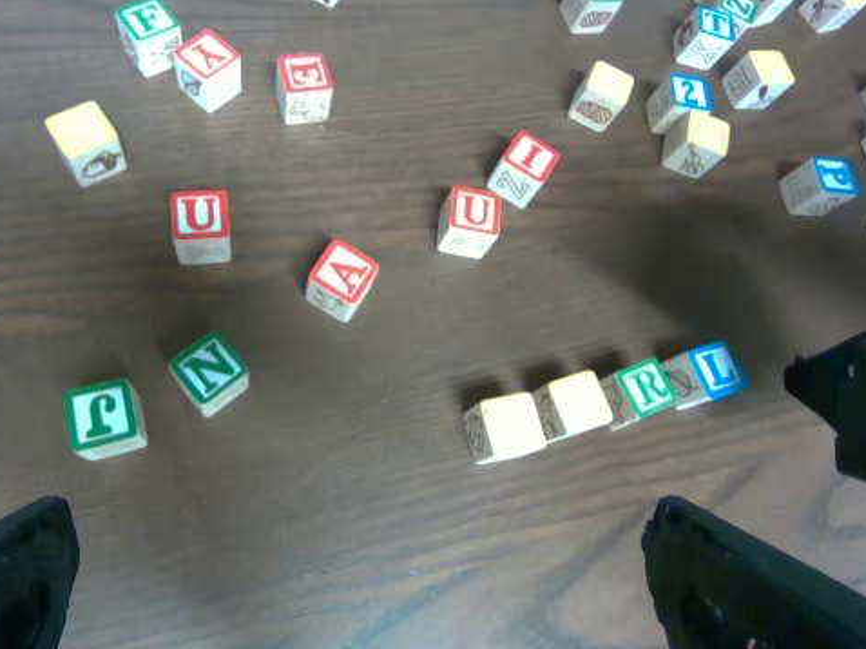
Q: Tell me how much farther the gripper must advance to line up with the yellow-topped block located at column 80, row 125. (Unit: metres)
A: approximately 0.268 m
Q: By how much, and which way, is the green block located at column 209, row 367 off to the side of the gripper? (Unit: metres)
A: left by 0.071 m
Q: I'm the arm. In my wrist camera, how far is the yellow-topped block located at column 80, row 125 above or below where I'm pointing? (Unit: metres)
A: up by 0.028 m
Q: Where does the yellow-topped block located at column 80, row 125 sit, left or right, with respect to the gripper?
A: left
Q: How far does the TCP still need to travel forward to reach the level of the green block located at column 209, row 367? (Unit: metres)
A: approximately 0.180 m
